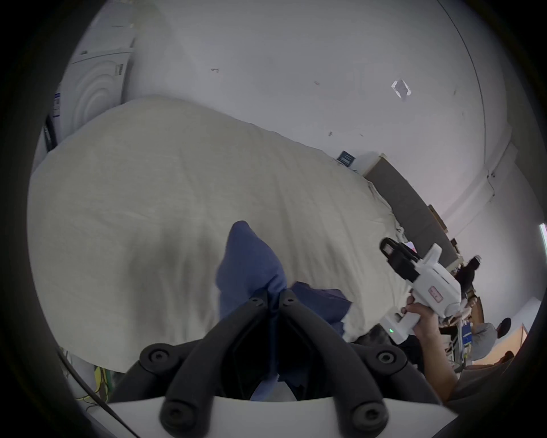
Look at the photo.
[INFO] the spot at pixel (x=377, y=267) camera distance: 57 centimetres
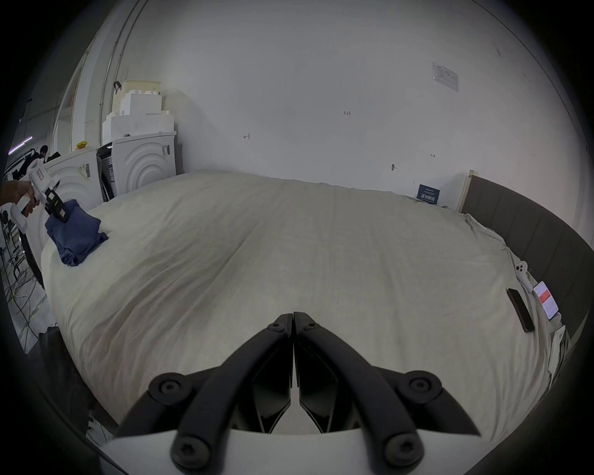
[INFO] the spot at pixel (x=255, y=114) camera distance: 95 centimetres
